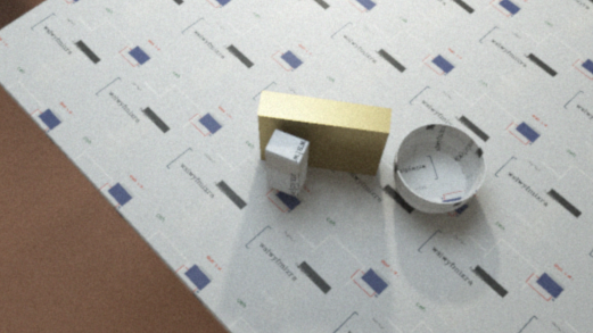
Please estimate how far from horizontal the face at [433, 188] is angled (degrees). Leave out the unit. 0
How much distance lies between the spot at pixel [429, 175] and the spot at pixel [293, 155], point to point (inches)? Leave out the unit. 7.9
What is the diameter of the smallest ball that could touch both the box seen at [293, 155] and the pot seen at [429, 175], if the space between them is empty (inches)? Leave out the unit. 4.2
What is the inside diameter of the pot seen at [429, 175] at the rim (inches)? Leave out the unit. 4.2
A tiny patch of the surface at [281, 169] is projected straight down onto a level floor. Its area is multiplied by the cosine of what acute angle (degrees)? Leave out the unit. 90
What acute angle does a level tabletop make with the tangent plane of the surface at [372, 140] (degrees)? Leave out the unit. 90
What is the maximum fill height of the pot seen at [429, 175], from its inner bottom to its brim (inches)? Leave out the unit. 2.0
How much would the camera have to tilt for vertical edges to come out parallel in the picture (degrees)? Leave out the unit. 63
